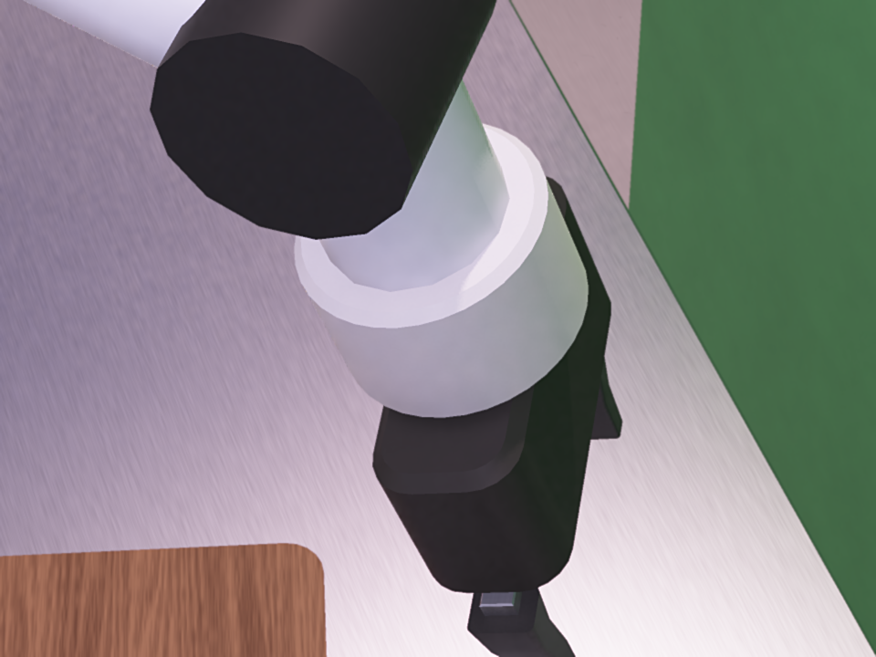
Quick one: the point at (x=516, y=153) nearer the lens than the point at (x=43, y=283)? Yes
does the point at (x=189, y=54) exceed 13 in in distance from the camera Yes
Guess how far the point at (x=751, y=250) is from the lens. Estimated at 55.4 in.
Is the distance from the camera to the point at (x=356, y=122) smaller than the distance from the camera to the point at (x=182, y=300)? Yes
Give an estimate of the distance between the point at (x=189, y=54) and the point at (x=516, y=153). About 4.8 in, straight-line.
how far away is the point at (x=616, y=371) from the camera in this shot I'd say 42.7 in.
What's the length of the vector from the point at (x=616, y=371) to the point at (x=182, y=300)? I get 6.8 in.
